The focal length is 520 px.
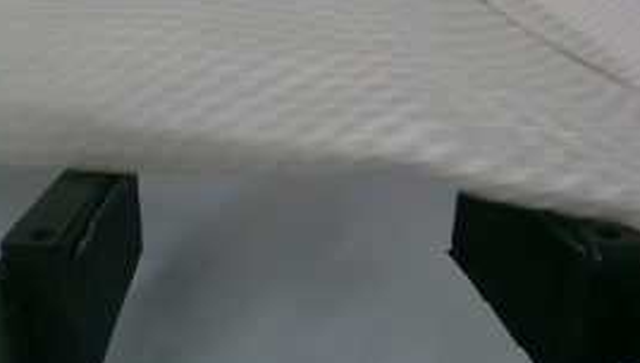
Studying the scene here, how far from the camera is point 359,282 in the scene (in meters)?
0.142

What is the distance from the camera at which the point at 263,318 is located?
12.9 centimetres

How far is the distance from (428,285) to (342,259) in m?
0.025

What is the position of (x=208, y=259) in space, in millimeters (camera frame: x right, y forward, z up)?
(-29, 132, -20)

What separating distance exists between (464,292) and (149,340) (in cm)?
8.5

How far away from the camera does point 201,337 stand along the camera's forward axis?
0.402 feet

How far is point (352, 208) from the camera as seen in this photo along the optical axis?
0.145 meters

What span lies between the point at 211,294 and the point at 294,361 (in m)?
0.025

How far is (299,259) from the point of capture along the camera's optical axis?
0.459 ft

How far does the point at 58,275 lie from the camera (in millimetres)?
64

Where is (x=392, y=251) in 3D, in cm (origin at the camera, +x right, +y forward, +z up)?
(2.0, 15.0, -1.9)

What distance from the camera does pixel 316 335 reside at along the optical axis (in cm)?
13.2

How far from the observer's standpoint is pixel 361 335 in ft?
0.446

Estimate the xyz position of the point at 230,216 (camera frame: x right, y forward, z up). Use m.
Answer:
(-0.024, 0.139, -0.009)

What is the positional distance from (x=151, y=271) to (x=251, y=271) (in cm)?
2.5

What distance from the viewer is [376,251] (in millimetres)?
148
